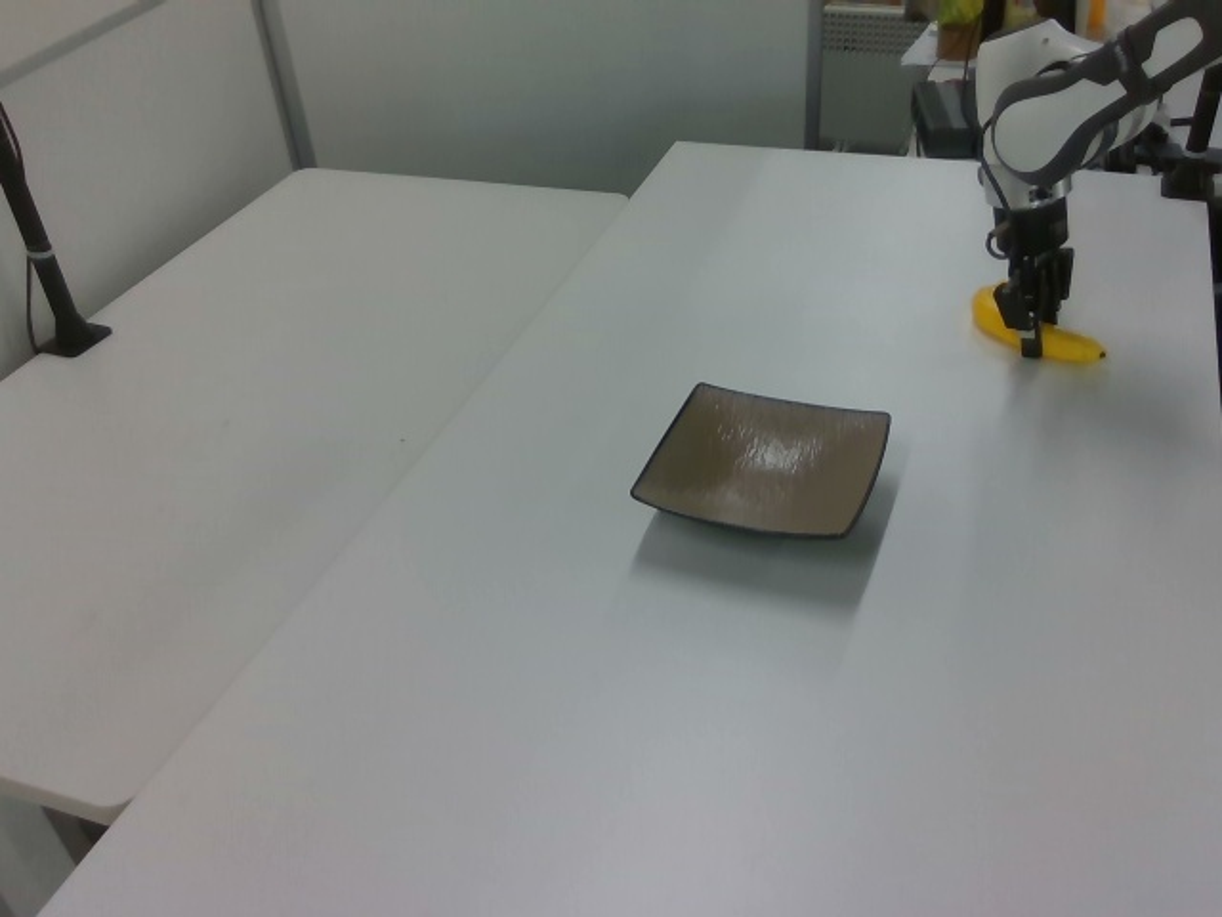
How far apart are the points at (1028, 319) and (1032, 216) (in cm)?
11.5
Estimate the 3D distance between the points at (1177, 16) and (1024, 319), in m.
0.38
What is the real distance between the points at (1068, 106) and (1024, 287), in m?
0.27
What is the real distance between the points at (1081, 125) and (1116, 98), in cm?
3.8
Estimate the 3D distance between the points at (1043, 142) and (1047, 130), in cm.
1.1
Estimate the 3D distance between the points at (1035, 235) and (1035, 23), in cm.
21.6
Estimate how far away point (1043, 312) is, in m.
1.34
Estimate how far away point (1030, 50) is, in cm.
116.1
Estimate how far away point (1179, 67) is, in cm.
97.9
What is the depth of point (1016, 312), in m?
1.28
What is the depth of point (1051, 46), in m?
1.15
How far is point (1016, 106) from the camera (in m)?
1.09
